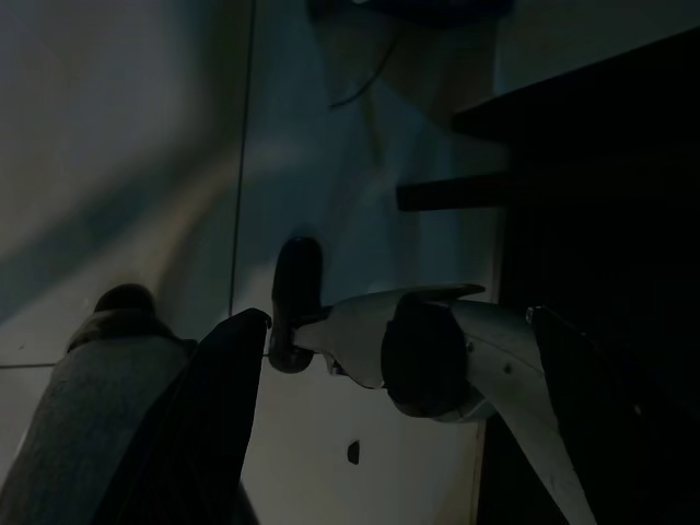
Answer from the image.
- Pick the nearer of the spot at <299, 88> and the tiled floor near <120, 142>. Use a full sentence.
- Between the tiled floor near <120, 142> and the spot at <299, 88>, the nearer to the camera turns out to be the tiled floor near <120, 142>.
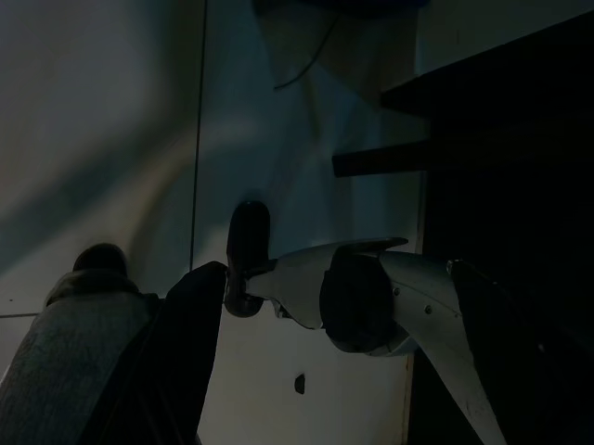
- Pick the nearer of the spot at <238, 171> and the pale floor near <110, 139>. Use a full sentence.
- Between the pale floor near <110, 139> and the spot at <238, 171>, the nearer to the camera turns out to be the pale floor near <110, 139>.
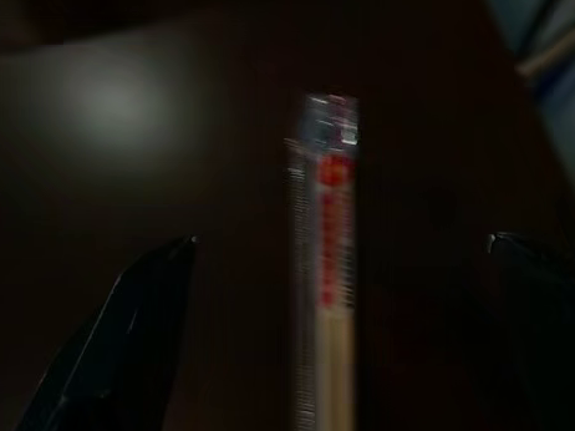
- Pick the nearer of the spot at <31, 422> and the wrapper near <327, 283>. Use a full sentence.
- Between the wrapper near <327, 283> and the spot at <31, 422>, the nearer to the camera turns out to be the spot at <31, 422>.
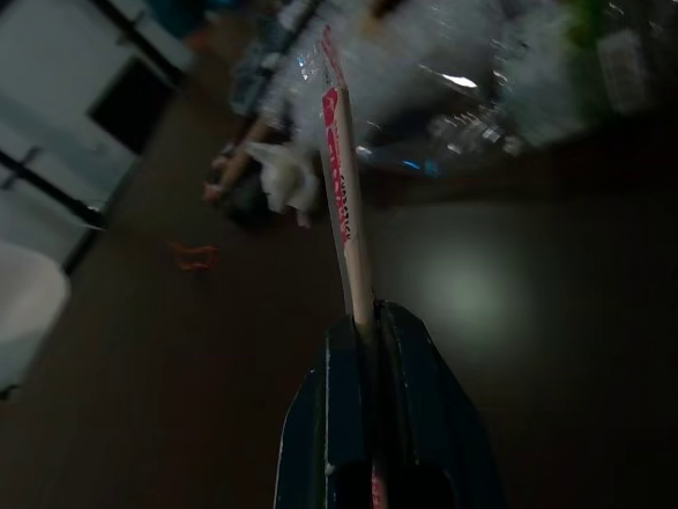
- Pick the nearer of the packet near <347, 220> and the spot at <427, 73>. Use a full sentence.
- Between the spot at <427, 73> and the packet near <347, 220>, the nearer to the camera turns out to be the packet near <347, 220>.
